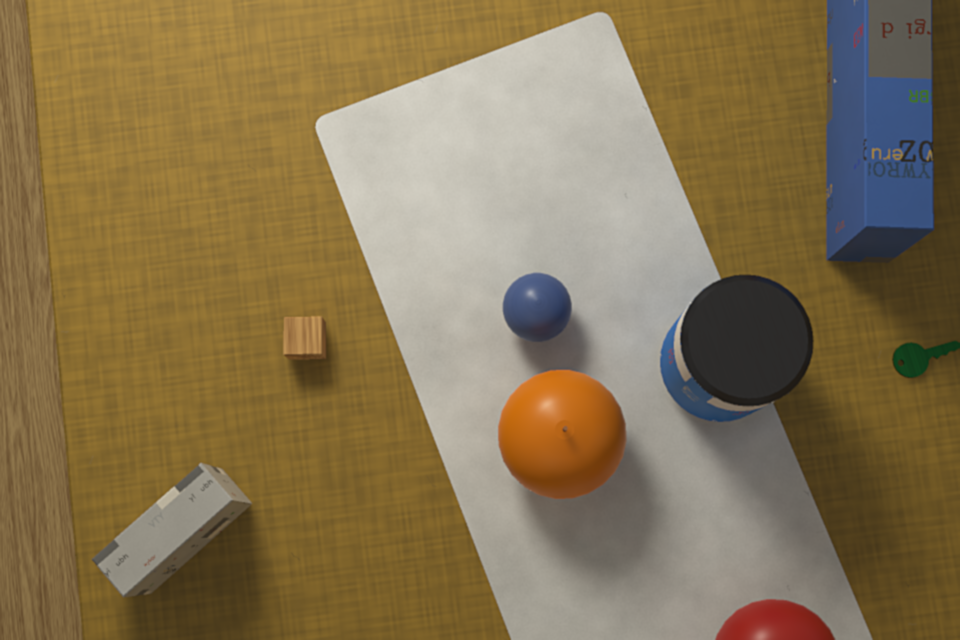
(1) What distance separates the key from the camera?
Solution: 91.8 cm
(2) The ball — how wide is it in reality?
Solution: 4.1 cm
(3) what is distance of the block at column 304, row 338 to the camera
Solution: 90.3 cm
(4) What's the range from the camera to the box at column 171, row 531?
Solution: 84.1 cm
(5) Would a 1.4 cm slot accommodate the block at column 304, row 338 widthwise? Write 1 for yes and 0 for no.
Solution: 0
